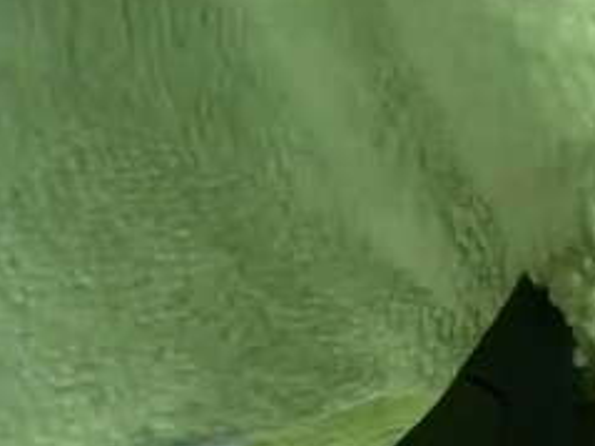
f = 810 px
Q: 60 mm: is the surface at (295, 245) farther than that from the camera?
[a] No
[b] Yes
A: [b]
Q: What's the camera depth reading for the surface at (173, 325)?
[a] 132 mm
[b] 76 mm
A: [a]
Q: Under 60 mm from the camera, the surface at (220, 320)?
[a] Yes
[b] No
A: [b]
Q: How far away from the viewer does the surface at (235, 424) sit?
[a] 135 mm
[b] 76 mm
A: [a]
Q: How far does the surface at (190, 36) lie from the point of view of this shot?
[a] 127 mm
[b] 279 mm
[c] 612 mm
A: [a]
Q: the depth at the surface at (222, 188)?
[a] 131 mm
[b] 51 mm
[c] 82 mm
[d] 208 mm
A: [a]
